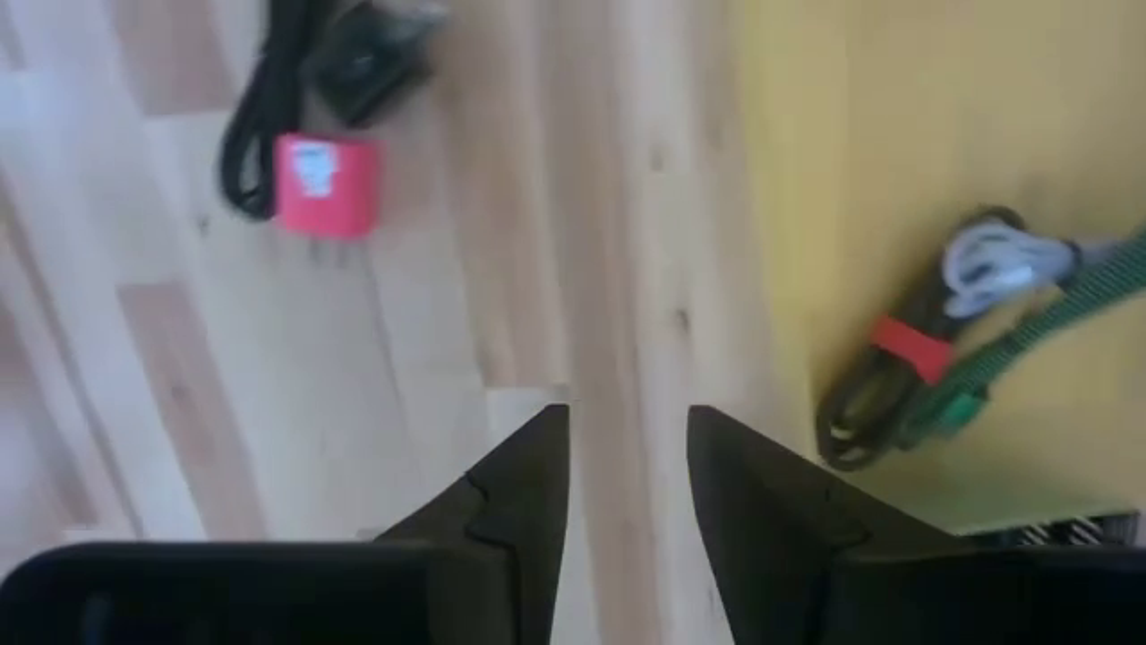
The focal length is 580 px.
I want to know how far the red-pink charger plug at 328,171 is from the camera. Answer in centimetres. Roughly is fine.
23
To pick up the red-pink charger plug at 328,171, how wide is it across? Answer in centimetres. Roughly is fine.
4
